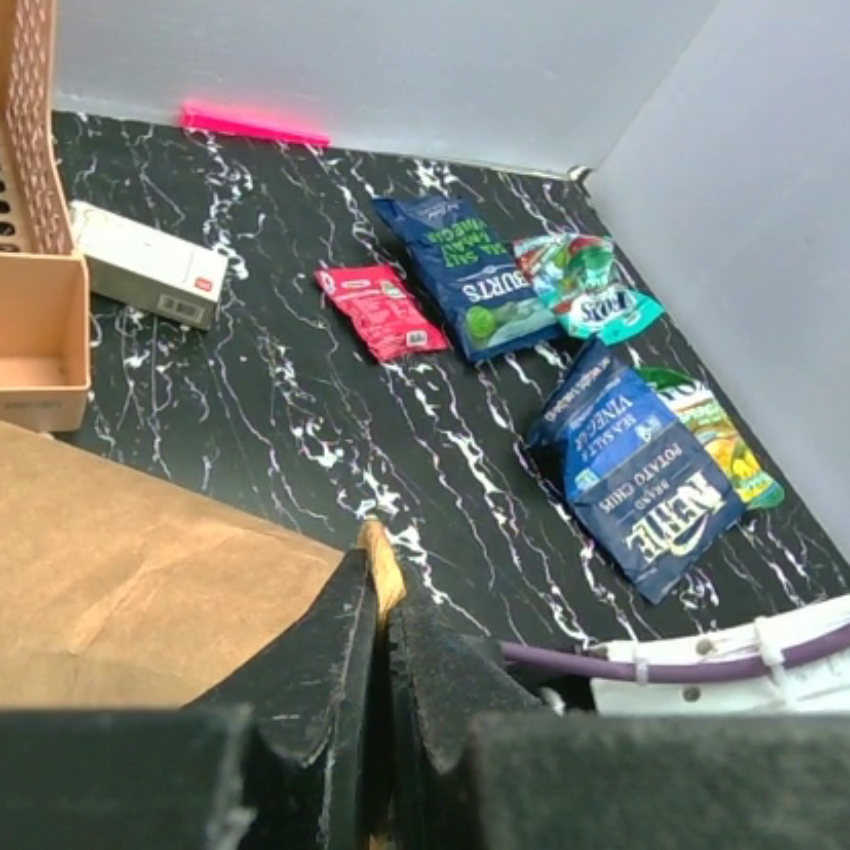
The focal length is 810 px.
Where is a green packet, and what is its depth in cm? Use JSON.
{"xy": [686, 397], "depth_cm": 75.8}
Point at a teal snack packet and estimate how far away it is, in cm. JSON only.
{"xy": [573, 274], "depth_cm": 81.7}
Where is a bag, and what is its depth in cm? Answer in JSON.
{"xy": [368, 294], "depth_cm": 71.1}
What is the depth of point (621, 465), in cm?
68.4
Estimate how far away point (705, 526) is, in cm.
68.2
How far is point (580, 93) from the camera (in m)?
0.958
